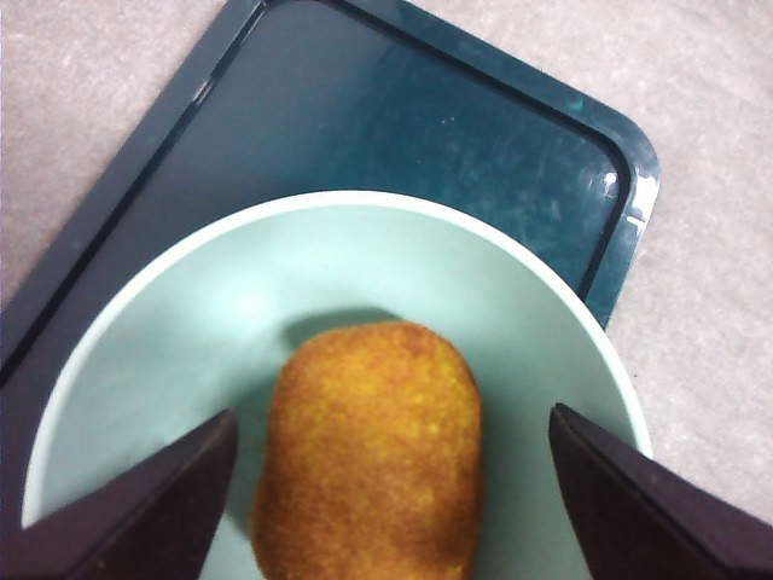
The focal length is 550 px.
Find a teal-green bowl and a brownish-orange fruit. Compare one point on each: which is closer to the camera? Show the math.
Teal-green bowl: pixel (195, 338), depth ≈ 13.9 cm
Brownish-orange fruit: pixel (368, 489), depth ≈ 11.4 cm
Compare the depths: 11.4 < 13.9
Closer to the camera: brownish-orange fruit
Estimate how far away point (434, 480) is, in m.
0.117
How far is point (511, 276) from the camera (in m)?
0.129
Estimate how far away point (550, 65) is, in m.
0.211
